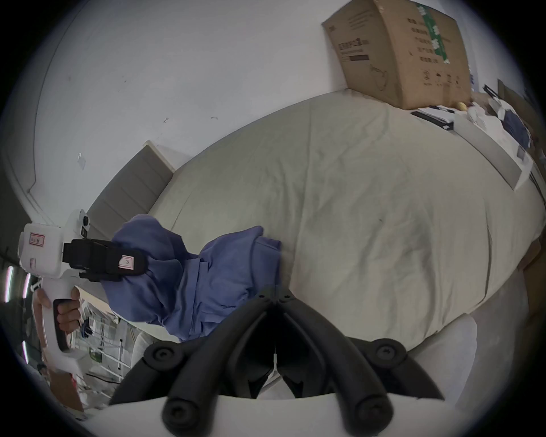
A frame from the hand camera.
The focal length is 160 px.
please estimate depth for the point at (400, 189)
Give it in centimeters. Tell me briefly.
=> 22.6 cm from the camera.
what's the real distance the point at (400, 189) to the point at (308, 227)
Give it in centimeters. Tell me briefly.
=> Estimated: 18.5 cm.
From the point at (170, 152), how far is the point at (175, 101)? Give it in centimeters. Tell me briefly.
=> The distance is about 44.5 cm.
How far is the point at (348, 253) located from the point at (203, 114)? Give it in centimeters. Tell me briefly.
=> Roughly 120.4 cm.
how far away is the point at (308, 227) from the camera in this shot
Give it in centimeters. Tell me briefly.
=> Close to 27.0 cm.
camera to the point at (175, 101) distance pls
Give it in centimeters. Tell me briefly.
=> Its depth is about 80.1 cm.
